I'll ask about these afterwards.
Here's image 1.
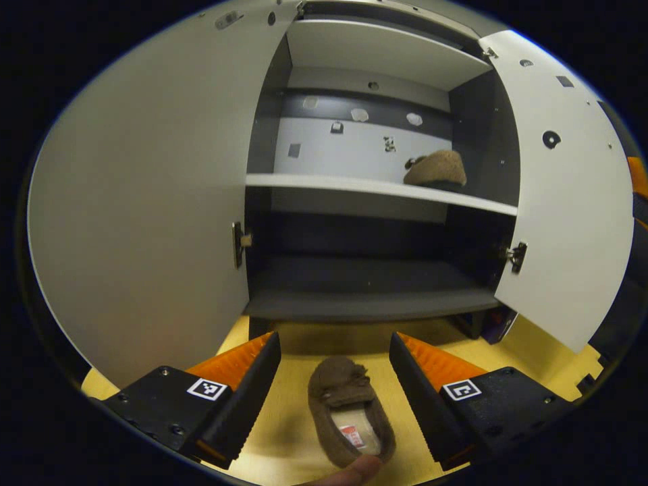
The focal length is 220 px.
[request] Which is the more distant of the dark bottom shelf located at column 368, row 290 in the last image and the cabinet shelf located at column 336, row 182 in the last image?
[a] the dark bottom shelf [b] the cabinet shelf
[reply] a
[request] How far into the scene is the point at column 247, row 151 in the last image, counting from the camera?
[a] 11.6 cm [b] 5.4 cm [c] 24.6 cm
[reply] c
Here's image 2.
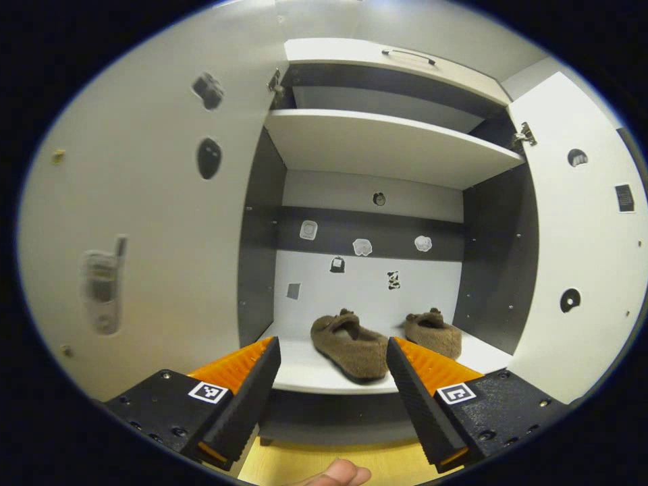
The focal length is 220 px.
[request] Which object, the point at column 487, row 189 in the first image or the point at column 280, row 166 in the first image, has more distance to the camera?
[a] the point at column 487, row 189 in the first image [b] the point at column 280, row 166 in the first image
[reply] b
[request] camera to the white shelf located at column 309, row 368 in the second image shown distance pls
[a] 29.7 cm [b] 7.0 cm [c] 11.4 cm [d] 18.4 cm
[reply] a
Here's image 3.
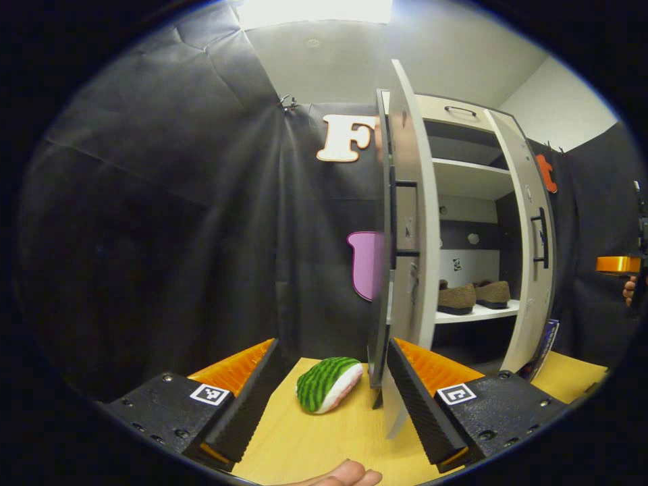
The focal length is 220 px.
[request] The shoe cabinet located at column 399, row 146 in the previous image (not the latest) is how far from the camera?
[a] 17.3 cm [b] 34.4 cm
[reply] b
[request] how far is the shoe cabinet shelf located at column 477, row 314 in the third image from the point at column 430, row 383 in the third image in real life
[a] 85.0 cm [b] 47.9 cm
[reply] b
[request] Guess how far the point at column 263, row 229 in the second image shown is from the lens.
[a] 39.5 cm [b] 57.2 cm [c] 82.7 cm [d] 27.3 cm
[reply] a
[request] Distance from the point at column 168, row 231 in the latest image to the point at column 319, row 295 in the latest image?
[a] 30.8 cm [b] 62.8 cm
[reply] b
